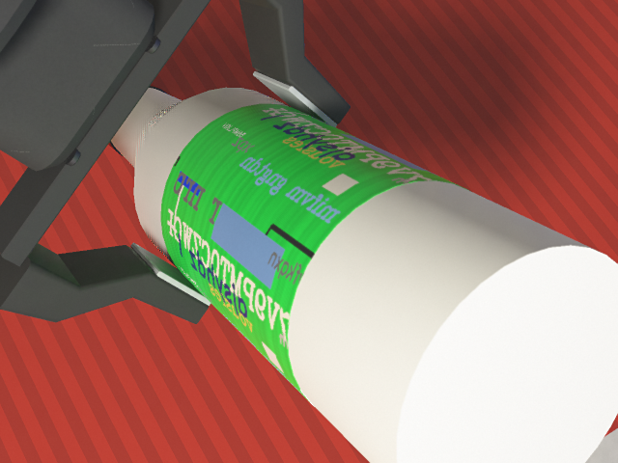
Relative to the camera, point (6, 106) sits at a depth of 7.9 inches.
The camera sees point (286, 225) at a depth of 7.5 inches.
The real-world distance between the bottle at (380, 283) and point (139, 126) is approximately 6.4 inches.
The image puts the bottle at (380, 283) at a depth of 6.3 inches.
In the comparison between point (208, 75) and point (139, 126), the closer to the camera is point (139, 126).
